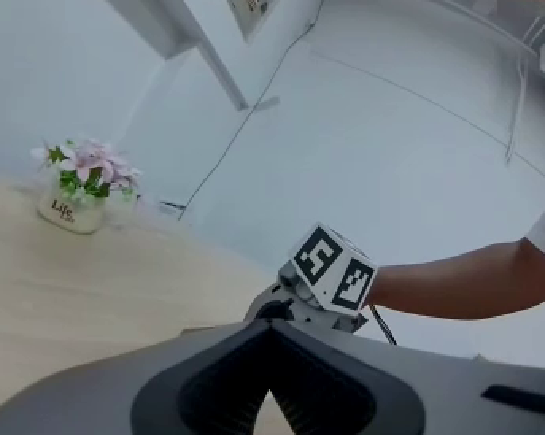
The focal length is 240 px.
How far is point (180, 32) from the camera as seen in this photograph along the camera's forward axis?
33.81 inches

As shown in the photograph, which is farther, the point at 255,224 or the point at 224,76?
the point at 255,224

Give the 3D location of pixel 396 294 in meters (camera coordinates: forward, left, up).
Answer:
(0.301, -0.168, -0.106)

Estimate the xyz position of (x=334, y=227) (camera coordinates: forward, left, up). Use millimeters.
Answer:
(1497, -392, -68)

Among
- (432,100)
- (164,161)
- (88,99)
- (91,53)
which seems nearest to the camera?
(91,53)

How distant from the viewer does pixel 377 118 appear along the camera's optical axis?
145.5 centimetres

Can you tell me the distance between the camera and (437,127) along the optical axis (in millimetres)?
1380

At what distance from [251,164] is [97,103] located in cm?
101.0

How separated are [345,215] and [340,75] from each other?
988 mm

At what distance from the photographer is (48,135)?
62.4 cm

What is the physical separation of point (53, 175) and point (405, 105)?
72.09 inches

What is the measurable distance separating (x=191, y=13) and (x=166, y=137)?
1.867 ft

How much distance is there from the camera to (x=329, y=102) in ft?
4.95

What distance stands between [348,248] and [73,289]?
361 millimetres

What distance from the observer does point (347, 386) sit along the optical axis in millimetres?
72

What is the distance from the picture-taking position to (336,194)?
4.912 ft

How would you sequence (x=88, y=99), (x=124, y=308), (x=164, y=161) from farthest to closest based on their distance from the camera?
(x=164, y=161) > (x=88, y=99) > (x=124, y=308)

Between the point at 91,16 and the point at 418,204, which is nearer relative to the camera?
the point at 91,16

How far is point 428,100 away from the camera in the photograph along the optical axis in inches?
54.69

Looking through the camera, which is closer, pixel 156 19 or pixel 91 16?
pixel 91 16

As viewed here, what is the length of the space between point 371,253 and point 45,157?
1.57 m

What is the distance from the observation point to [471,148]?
52.65 inches

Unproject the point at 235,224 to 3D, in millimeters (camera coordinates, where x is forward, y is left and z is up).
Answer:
(1603, 246, -50)
